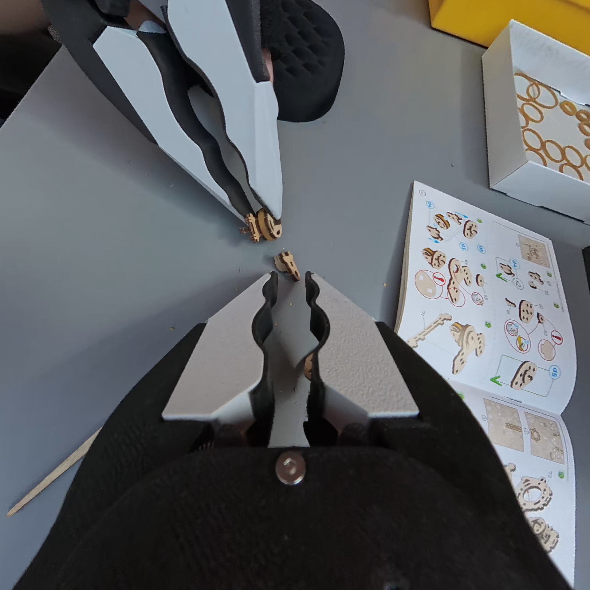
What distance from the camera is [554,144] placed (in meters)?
0.269

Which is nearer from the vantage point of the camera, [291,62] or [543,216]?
[291,62]

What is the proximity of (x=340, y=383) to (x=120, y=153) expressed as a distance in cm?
19.7

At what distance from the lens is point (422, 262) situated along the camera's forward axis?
0.594 feet

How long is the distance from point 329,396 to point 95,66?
0.566 ft

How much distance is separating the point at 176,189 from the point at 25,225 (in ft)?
0.273

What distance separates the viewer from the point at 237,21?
0.092 m

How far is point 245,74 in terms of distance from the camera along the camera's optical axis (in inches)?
4.02

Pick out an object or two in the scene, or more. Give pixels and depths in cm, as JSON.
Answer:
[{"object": "white cardboard box", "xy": [536, 127], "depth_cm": 27.0}, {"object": "open instruction booklet", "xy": [478, 303], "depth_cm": 17.9}]

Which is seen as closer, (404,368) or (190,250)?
(404,368)

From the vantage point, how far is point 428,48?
0.267m

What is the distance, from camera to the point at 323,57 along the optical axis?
0.660 ft

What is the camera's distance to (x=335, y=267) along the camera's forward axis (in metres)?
0.176

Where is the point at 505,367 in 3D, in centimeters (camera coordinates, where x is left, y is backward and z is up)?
(-14.7, -17.2, -5.1)

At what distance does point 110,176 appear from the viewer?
15.7cm

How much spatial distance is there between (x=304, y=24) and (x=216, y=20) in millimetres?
168

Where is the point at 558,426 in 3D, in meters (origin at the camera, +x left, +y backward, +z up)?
(-0.186, -0.175, -0.093)

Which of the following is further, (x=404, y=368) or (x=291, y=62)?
(x=291, y=62)
